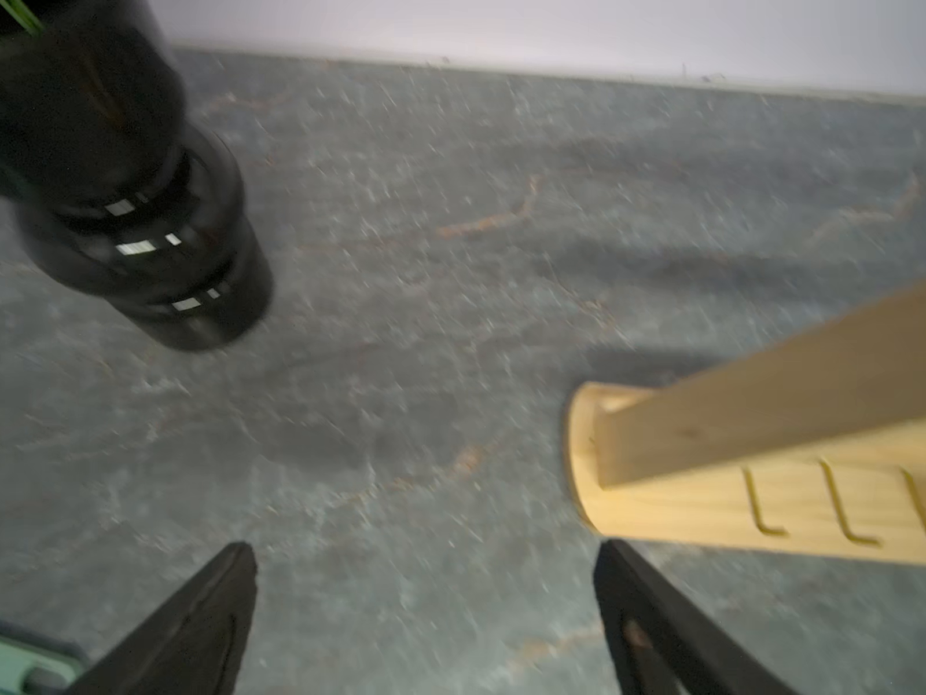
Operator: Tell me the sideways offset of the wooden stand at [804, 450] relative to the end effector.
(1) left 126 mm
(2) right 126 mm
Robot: 2
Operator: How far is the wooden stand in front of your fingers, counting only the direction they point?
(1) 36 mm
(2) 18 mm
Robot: 1
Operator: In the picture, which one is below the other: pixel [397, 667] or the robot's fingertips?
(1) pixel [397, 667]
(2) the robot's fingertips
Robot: 1
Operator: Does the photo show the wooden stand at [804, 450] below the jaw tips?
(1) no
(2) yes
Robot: 1
